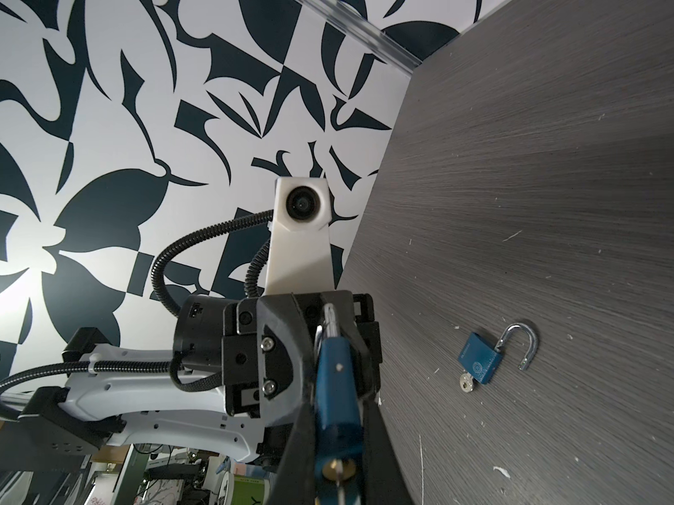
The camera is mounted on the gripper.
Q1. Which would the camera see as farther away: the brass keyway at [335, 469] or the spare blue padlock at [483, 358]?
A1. The spare blue padlock is farther.

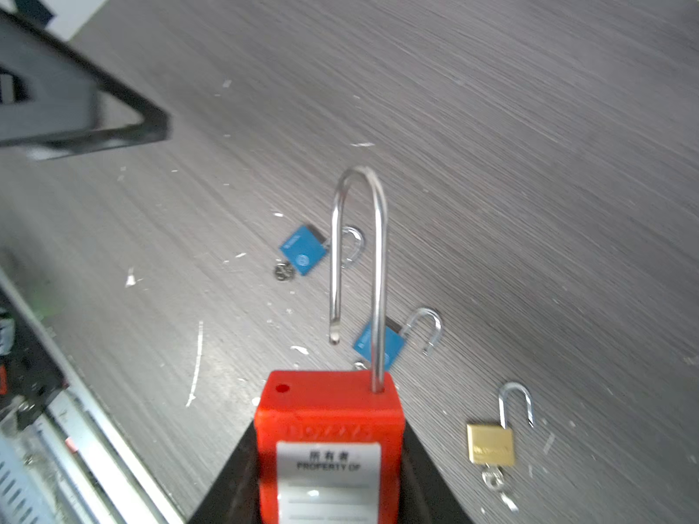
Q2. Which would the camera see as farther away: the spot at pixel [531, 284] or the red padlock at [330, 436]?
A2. The spot at pixel [531, 284] is farther.

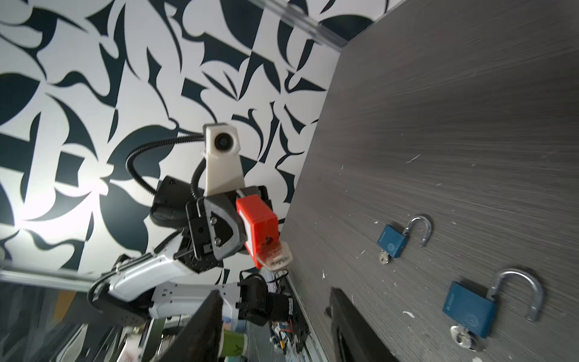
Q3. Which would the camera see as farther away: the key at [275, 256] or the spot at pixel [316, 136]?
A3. The spot at pixel [316, 136] is farther.

